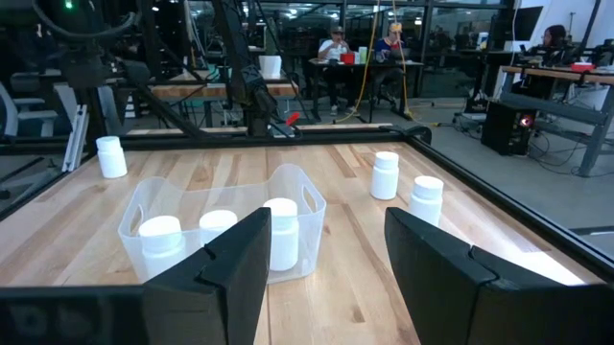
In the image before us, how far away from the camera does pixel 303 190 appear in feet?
1.343

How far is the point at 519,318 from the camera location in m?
0.051

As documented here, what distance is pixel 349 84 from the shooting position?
14.788 feet

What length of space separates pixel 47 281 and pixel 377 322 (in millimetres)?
342

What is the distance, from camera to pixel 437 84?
4791 millimetres

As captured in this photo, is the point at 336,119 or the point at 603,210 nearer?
the point at 603,210

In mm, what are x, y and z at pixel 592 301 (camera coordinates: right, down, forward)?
(37, 17, 40)

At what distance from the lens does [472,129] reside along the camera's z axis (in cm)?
394.0

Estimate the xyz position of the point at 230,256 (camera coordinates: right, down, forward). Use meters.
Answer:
(-0.016, 0.019, 0.069)

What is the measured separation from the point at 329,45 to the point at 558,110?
247.7cm

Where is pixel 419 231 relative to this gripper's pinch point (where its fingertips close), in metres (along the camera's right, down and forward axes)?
(0.021, -0.002, -0.024)

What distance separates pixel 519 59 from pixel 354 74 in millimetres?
1935

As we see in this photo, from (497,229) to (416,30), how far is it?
14.567ft

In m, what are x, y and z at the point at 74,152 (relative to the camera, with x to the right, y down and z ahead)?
(-0.463, -0.040, 0.622)

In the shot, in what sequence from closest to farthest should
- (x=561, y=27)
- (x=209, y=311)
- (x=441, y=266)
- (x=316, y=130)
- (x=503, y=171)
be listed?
(x=209, y=311) → (x=441, y=266) → (x=316, y=130) → (x=503, y=171) → (x=561, y=27)

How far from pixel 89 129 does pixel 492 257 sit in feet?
2.640

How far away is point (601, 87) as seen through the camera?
2.742 metres

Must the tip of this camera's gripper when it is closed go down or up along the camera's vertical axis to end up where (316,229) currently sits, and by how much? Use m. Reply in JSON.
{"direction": "down", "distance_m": 0.041}

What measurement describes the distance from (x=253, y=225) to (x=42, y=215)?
1.703 ft

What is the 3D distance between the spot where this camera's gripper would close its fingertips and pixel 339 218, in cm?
35.1

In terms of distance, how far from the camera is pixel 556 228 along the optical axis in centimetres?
40.1

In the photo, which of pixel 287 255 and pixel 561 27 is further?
pixel 561 27

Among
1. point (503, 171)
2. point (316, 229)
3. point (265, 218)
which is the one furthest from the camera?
point (503, 171)

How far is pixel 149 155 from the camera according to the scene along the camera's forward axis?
0.689 m

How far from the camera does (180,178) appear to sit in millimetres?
577

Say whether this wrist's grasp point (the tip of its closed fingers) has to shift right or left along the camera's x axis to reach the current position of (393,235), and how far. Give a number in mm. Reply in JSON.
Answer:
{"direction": "right", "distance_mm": 18}
